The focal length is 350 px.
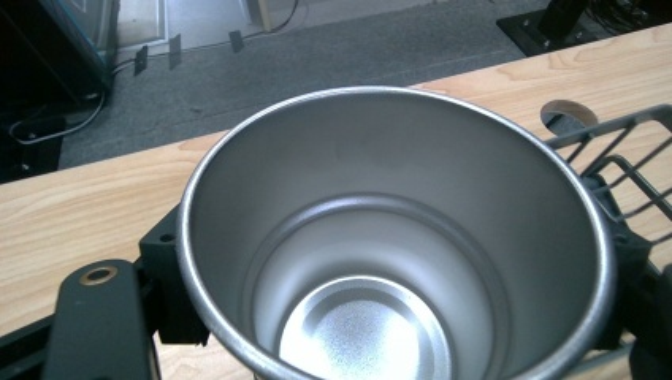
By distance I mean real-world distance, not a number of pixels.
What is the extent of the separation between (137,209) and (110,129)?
1.123 m

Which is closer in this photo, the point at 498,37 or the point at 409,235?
the point at 409,235

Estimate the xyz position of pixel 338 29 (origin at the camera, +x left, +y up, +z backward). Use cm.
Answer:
(-0.9, 66.7, -141.8)

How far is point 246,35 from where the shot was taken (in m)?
1.424

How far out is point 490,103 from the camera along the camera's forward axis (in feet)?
1.046

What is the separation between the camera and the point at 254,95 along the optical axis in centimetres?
123.8

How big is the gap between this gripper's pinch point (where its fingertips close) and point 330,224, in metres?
0.016

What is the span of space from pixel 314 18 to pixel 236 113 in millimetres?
592

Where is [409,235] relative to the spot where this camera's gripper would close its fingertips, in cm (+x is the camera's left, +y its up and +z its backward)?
(-1.5, -1.3, -0.4)

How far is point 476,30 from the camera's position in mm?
1378

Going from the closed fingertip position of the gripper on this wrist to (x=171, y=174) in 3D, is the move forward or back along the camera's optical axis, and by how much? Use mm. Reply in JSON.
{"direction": "forward", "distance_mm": 180}

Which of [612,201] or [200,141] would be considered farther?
[200,141]

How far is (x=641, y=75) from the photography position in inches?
12.99

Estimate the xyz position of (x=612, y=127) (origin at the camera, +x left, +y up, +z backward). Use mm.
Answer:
(-142, 32, -175)

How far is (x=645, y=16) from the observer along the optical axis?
1.167 metres

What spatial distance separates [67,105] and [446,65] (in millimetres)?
1358

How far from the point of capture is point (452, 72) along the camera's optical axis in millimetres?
1263

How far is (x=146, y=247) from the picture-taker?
0.071 meters

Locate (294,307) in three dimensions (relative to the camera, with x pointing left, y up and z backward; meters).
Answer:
(0.014, -0.040, -0.116)

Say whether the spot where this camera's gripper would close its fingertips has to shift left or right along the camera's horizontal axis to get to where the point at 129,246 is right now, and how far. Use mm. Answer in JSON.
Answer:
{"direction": "left", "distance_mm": 167}

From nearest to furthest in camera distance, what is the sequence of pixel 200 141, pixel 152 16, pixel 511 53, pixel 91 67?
pixel 200 141
pixel 91 67
pixel 511 53
pixel 152 16

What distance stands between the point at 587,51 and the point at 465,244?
1.207 feet

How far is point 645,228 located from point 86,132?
1448 millimetres

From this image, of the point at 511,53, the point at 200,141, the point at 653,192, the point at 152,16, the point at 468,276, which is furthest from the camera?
the point at 152,16

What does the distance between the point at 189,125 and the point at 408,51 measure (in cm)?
85.7

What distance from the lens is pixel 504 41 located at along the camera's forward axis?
4.390 feet
